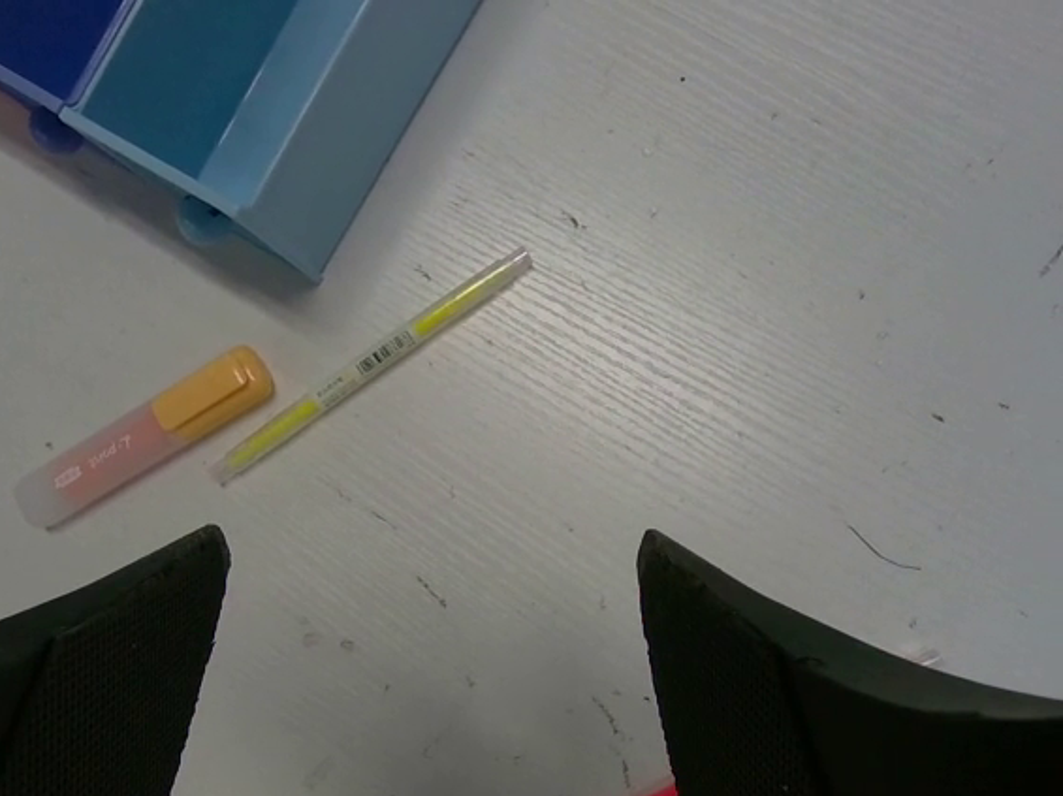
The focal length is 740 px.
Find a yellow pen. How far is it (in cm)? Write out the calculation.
Pixel: (501, 273)
Opposite edges: (215, 474), (528, 254)
Apparent size = √((528 - 215)² + (474 - 254)²) = 383 px
Real size ≈ 15.3 cm
Distance = focal length × real size / apparent size = 740 × 15.3 / 383 = 29.6 cm
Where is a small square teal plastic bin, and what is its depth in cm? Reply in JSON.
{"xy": [269, 108], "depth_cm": 30.5}
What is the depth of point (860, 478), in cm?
26.4
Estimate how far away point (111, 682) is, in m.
0.101
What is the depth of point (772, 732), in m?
0.085
